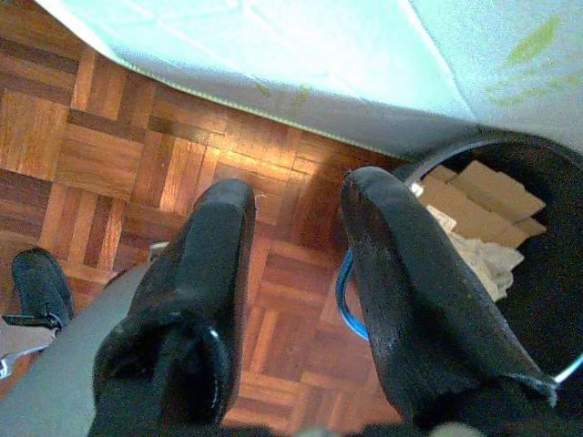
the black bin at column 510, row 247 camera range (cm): 48.2
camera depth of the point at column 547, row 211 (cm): 43.9
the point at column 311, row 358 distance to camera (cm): 73.4
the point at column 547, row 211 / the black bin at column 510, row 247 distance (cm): 6.6
